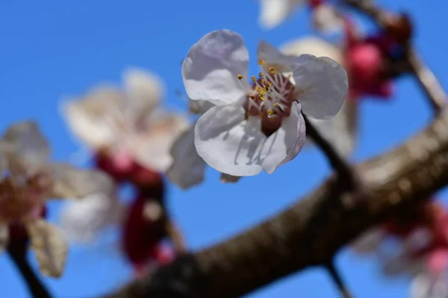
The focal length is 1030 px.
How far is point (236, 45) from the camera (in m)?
0.151
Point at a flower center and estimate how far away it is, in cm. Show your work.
Position in the image: (269, 98)
Endpoints: (269, 134), (271, 66)
Span in pixels = √((271 - 269)² + (134 - 66)²) = 68 px
True span ≈ 1.0 cm
Distance from the camera = focal length · true span / span in pixels = 1030 · 1.0 / 68 = 15.1 cm
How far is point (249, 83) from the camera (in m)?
0.158
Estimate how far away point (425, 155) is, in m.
0.207
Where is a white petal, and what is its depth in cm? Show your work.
Position in the image: (216, 68)
Endpoints: (205, 99), (230, 30)
Span in pixels = √((230 - 205)² + (99 - 30)²) = 73 px
True span ≈ 1.1 cm
Distance from the camera = focal length · true span / span in pixels = 1030 · 1.1 / 73 = 15.5 cm
